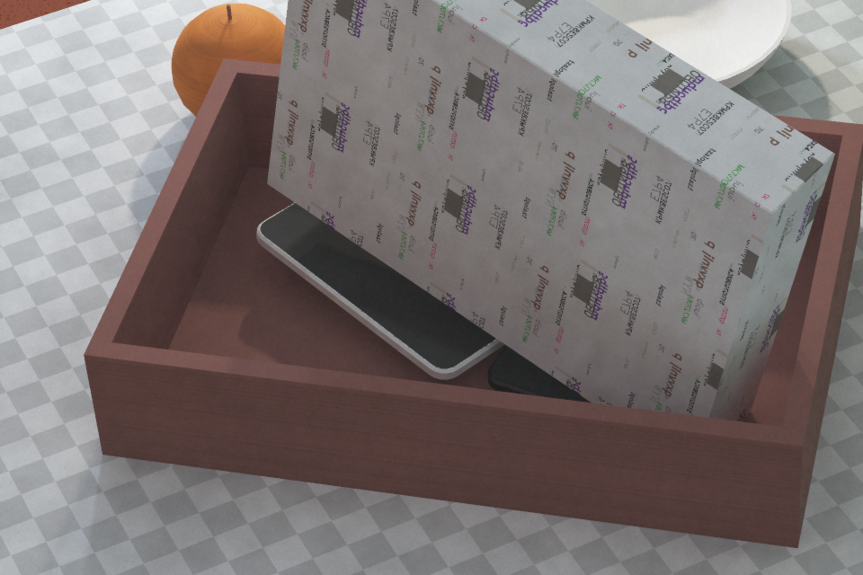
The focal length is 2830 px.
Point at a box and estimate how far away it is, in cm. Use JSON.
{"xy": [554, 187], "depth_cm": 144.6}
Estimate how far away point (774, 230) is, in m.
1.373
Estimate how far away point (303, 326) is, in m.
1.607
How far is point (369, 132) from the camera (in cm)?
151.8
